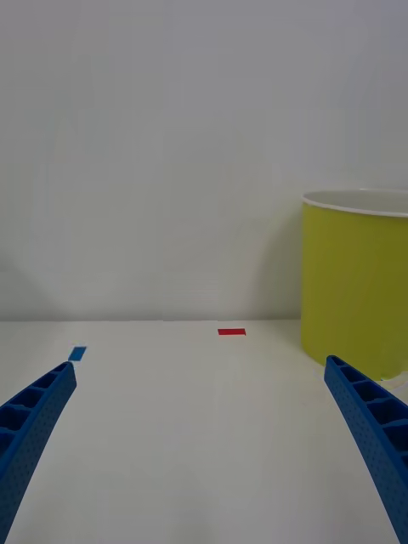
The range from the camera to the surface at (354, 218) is 368 millimetres.
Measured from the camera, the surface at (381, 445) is 92 millimetres away.
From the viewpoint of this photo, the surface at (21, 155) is 493 millimetres away.
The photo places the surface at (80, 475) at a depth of 314 millimetres.
